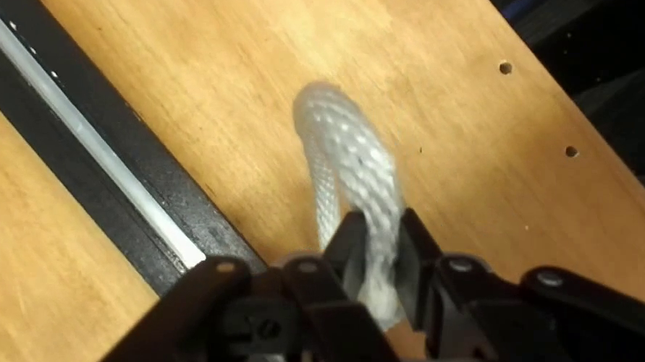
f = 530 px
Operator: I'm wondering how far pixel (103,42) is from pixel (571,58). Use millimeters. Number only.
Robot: 557
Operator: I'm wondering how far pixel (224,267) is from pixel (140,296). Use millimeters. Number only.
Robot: 307
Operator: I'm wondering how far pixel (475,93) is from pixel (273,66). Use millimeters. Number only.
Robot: 157
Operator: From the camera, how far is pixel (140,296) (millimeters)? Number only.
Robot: 398
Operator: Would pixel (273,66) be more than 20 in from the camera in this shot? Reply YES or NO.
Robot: NO
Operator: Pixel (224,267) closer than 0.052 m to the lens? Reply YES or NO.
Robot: NO
